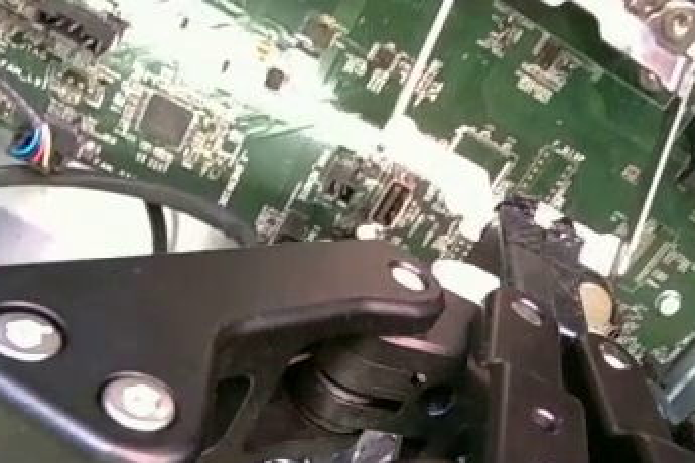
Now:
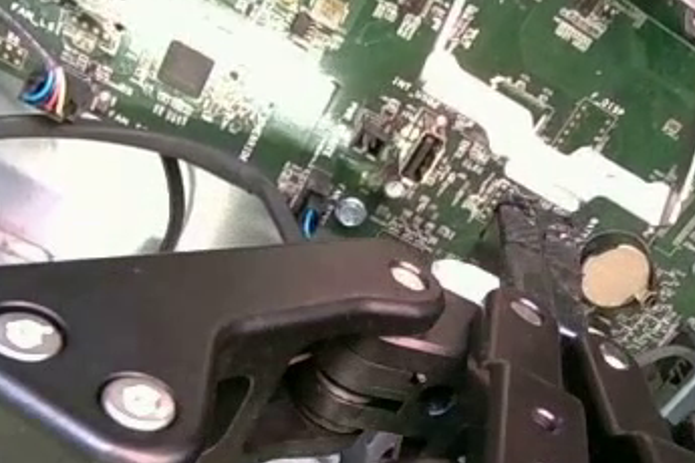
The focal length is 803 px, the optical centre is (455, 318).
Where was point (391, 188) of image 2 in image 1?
[363, 231]
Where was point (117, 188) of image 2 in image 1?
[104, 228]
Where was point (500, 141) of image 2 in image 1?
[456, 200]
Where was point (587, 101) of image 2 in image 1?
[549, 149]
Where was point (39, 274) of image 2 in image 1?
on the gripper
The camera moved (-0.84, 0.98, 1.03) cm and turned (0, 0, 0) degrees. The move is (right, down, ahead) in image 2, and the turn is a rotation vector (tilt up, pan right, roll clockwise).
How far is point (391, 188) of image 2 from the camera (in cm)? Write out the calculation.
Same point in image 1: (363, 231)
Lens distortion: small
Corrected for the turn = (363, 231) rotated by (0, 0, 0) degrees = (363, 231)
Parallax in y = 231 - 188 = 43 px
Pixels from centre = 231 - 318 = -87 px
Depth = (focal length * move down - pixels from centre * move ahead) / parallax = (803 * 0.98 - (-87) * 1.03) / 43 = (786.94 - (-89.61)) / 43 = 876.55 / 43 = 20.4 cm
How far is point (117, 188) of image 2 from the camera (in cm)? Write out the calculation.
Same point in image 1: (104, 228)
Lens distortion: small
Corrected for the turn = (104, 228) rotated by (0, 0, 0) degrees = (104, 228)
Parallax in y = 228 - 188 = 40 px
Pixels from centre = 228 - 318 = -90 px
Depth = (focal length * move down - pixels from centre * move ahead) / parallax = (803 * 0.98 - (-90) * 1.03) / 40 = (786.94 - (-92.7)) / 40 = 879.64 / 40 = 22.0 cm
